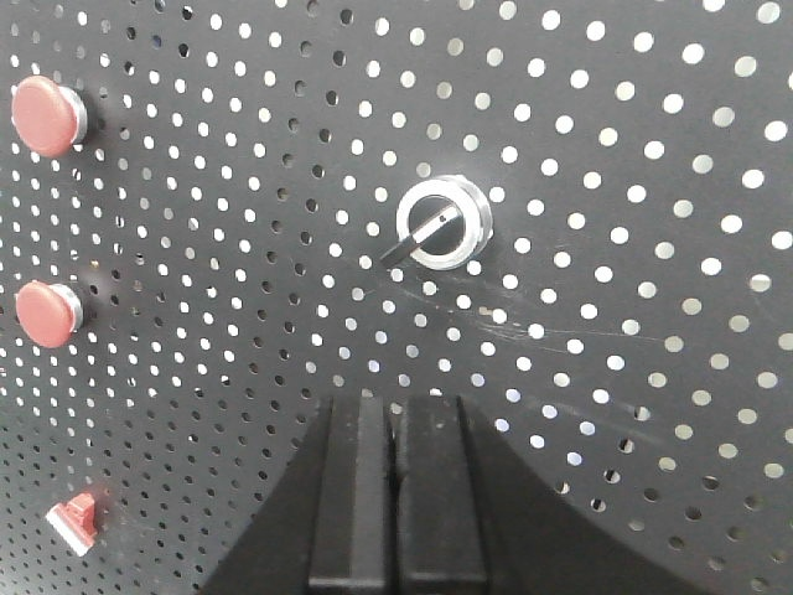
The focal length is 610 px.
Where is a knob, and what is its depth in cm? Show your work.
Location: (47, 112)
Endpoints: (32, 150), (62, 86)
Size in the image = sqrt((62 - 32)^2 + (150 - 86)^2) = 71 px
Actual size: about 3.9 cm
Distance = focal length * actual size / size in the image = 610 * 3.9 / 71 = 33.5 cm
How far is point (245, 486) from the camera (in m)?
0.37
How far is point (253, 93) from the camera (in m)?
0.28
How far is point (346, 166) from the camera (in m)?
0.28
